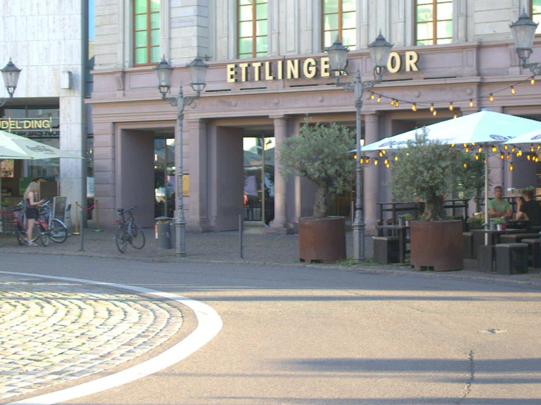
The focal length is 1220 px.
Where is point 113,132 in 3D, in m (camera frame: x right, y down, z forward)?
(-4.88, -2.17, 37.63)

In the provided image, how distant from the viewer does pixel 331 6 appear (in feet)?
112

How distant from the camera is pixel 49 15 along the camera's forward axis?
38.6m

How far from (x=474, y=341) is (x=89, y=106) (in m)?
28.4

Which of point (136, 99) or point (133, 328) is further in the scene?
point (136, 99)

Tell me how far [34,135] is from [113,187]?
9.79 feet

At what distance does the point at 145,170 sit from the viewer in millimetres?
37979

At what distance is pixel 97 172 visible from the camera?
3883cm

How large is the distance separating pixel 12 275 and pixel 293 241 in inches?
470

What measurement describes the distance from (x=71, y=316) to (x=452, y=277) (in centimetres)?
948

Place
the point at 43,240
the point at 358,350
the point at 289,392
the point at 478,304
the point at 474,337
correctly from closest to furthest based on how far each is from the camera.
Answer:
the point at 289,392 < the point at 358,350 < the point at 474,337 < the point at 478,304 < the point at 43,240

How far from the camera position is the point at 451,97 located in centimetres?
3101

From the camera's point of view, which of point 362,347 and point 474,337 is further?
point 474,337

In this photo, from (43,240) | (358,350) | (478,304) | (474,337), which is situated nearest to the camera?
(358,350)

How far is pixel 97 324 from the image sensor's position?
12.5 metres

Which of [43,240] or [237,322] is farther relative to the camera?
[43,240]

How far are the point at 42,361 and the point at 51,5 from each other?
99.6ft

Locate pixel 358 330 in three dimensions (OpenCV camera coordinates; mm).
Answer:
(888, 1288, 12289)

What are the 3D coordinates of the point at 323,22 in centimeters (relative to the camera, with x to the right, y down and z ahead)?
(149, -503, 3405)

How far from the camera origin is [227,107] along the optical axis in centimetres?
3496

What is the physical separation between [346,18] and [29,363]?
2591cm

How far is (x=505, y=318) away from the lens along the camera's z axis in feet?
44.6

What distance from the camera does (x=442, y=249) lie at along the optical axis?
2200cm
